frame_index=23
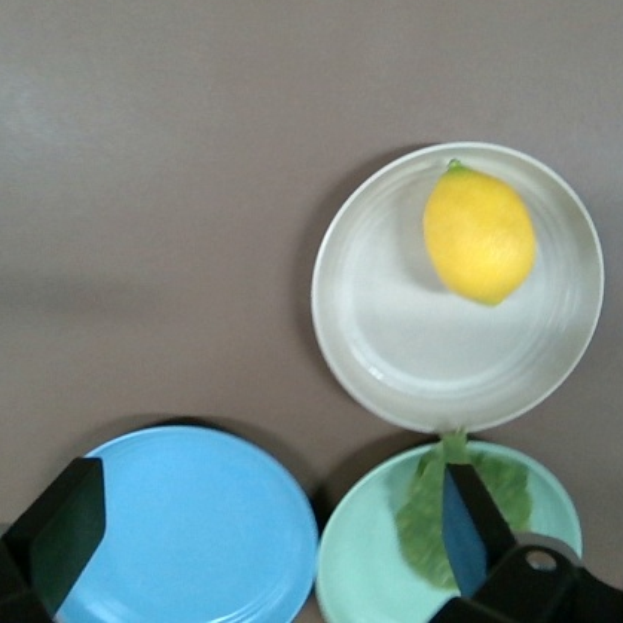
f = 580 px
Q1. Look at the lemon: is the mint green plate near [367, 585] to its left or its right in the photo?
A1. left

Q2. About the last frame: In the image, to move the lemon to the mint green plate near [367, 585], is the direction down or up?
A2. down

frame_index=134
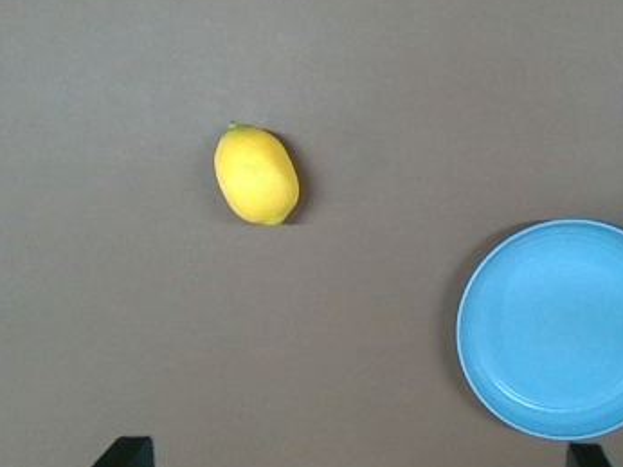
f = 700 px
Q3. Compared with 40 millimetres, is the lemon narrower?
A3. No.

